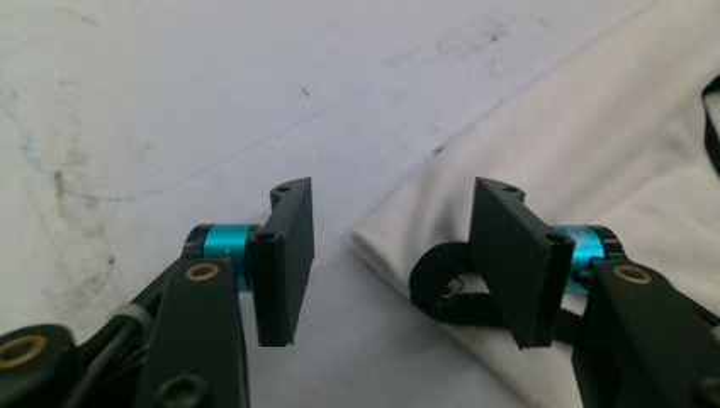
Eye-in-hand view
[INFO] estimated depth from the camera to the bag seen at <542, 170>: 12 cm
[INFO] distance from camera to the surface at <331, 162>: 13 cm
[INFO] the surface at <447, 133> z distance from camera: 14 cm
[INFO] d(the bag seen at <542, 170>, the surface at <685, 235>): 6 cm
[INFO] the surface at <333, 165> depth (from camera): 13 cm
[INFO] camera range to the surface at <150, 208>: 12 cm
